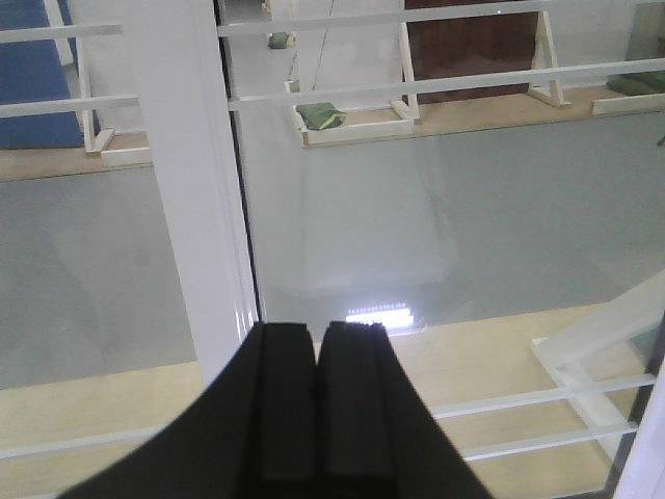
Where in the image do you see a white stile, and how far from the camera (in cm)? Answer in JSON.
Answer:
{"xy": [191, 208], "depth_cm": 52.5}

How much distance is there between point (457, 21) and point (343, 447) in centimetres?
48.4

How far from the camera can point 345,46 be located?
0.487 m

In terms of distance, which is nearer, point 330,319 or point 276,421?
point 276,421

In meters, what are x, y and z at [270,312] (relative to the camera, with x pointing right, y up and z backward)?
(-0.060, -0.107, -0.636)

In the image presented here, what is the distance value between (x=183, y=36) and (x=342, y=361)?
41.6 cm

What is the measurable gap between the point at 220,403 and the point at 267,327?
0.028 metres

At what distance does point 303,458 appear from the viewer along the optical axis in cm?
7.6

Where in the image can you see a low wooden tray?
(353, 132)

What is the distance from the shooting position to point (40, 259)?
0.563 meters

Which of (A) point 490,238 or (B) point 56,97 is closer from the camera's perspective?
(B) point 56,97

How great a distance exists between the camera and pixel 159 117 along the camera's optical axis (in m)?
0.480

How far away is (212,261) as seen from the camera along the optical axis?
1.841ft

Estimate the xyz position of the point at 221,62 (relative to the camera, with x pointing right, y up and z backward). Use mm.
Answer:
(-87, 145, -461)

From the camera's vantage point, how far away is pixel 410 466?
0.247 feet

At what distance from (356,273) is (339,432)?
55.1 centimetres

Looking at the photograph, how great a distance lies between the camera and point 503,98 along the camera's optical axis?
0.531 meters

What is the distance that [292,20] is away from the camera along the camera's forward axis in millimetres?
465

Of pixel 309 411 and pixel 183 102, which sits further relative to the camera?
pixel 183 102
